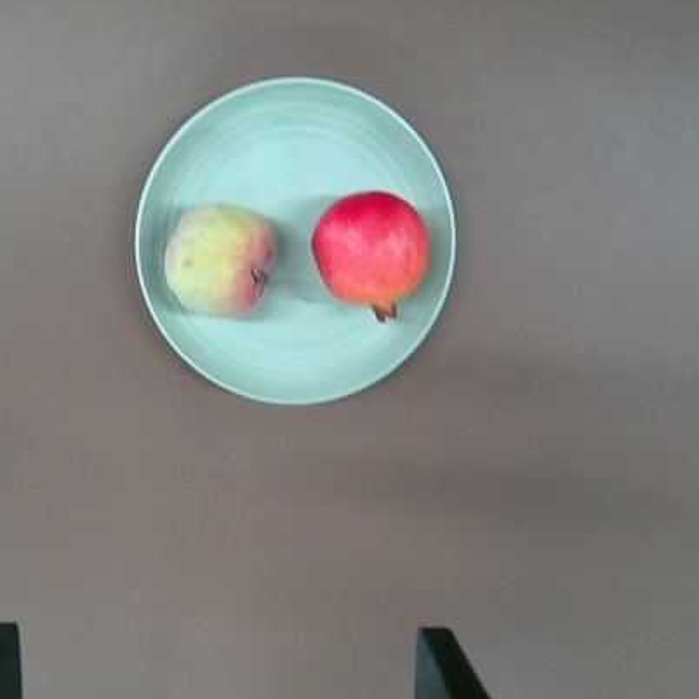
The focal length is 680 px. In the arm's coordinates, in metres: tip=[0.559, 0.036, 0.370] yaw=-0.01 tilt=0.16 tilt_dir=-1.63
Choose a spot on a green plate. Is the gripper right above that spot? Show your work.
Green plate: pixel (282, 146)
Where the gripper would land: (252, 348)
Offset right in the image: about 0.024 m
Offset up in the image: about 0.145 m
Image right, in the arm's axes = (cos(yaw), sin(yaw)) = (cos(-0.01), sin(-0.01)) = (1.000, -0.010)
Image up, in the arm's axes = (-sin(yaw), cos(yaw)) = (0.010, 1.000)
Move = offset right * image right + offset up * image up = 0.024 * (1.000, -0.010) + 0.145 * (0.010, 1.000) = (0.025, 0.145) m
Goal = tip + move = (0.559, 0.036) + (0.025, 0.145) = (0.584, 0.181) m
Length of the move = sqrt(0.025^2 + 0.145^2) = 0.147 m
Lined up (within 0.02 m)? 0.147 >= 0.02, so no
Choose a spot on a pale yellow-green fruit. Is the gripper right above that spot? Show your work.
Pale yellow-green fruit: pixel (219, 247)
Where the gripper would land: (252, 348)
Offset right in the image: about -0.019 m
Offset up in the image: about 0.079 m
Image right, in the arm's axes = (cos(yaw), sin(yaw)) = (cos(-0.01), sin(-0.01)) = (1.000, -0.010)
Image up, in the arm's axes = (-sin(yaw), cos(yaw)) = (0.010, 1.000)
Move = offset right * image right + offset up * image up = -0.019 * (1.000, -0.010) + 0.079 * (0.010, 1.000) = (-0.018, 0.079) m
Goal = tip + move = (0.559, 0.036) + (-0.018, 0.079) = (0.541, 0.115) m
Length of the move = sqrt((-0.018)^2 + 0.079^2) = 0.081 m
Lined up (within 0.02 m)? 0.081 >= 0.02, so no
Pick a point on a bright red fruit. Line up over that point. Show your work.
Bright red fruit: pixel (371, 246)
Where the gripper would land: (252, 348)
Offset right in the image: about 0.079 m
Offset up in the image: about 0.079 m
Image right, in the arm's axes = (cos(yaw), sin(yaw)) = (cos(-0.01), sin(-0.01)) = (1.000, -0.010)
Image up, in the arm's axes = (-sin(yaw), cos(yaw)) = (0.010, 1.000)
Move = offset right * image right + offset up * image up = 0.079 * (1.000, -0.010) + 0.079 * (0.010, 1.000) = (0.080, 0.078) m
Goal = tip + move = (0.559, 0.036) + (0.080, 0.078) = (0.639, 0.114) m
Length of the move = sqrt(0.080^2 + 0.078^2) = 0.112 m
Lined up before the move (within 0.02 m)? 0.112 >= 0.02, so no
